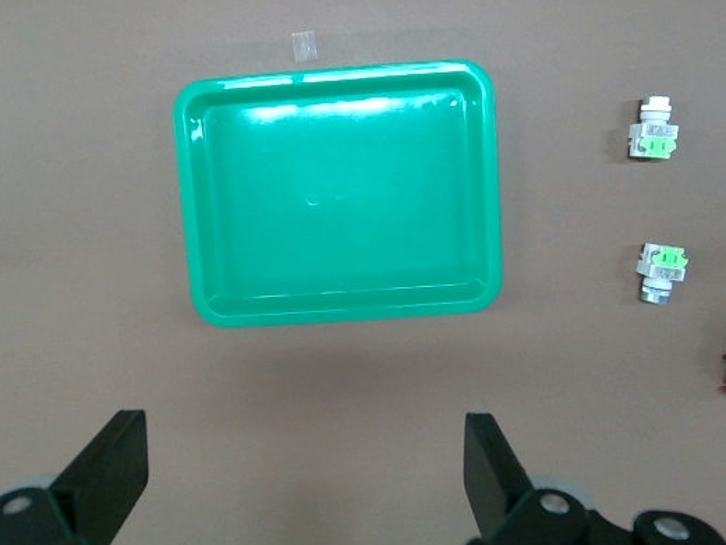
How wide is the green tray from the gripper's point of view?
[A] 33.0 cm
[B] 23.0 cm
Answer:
A
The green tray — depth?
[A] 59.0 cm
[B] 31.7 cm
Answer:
A
